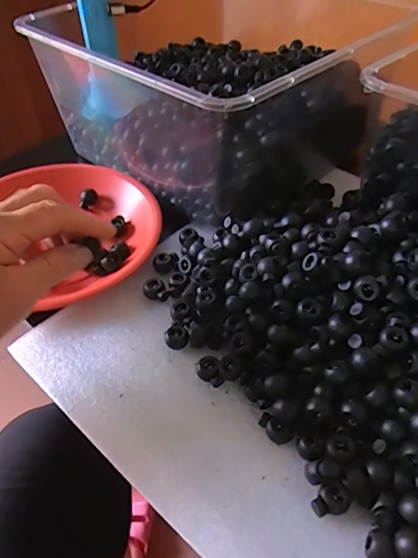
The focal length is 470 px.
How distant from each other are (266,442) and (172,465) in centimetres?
6.1

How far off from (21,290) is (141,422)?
0.386ft

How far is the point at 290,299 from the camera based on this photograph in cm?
32.5

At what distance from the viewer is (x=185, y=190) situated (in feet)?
1.41

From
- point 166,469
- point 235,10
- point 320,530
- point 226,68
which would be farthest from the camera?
point 235,10

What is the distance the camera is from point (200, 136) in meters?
0.41

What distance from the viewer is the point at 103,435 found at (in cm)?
31.3

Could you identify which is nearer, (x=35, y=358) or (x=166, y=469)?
(x=166, y=469)

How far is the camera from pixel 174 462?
0.30 meters

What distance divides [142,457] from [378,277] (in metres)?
0.20

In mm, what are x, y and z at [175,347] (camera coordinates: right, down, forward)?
(-25, 51, 350)

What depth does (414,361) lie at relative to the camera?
0.941 feet

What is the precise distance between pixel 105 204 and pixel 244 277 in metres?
0.21

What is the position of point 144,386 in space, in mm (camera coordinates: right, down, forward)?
(-46, 76, 332)

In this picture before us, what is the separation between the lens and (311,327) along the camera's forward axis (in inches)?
12.56

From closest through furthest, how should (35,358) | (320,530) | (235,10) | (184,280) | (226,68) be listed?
(320,530)
(35,358)
(184,280)
(226,68)
(235,10)

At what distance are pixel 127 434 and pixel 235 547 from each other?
9.6 centimetres

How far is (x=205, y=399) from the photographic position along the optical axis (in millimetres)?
325

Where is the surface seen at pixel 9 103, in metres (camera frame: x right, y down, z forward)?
(-0.636, -0.559, 1.480)

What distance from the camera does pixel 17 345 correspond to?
0.36 m

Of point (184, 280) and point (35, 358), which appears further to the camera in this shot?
point (184, 280)

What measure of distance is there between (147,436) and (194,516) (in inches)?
2.34
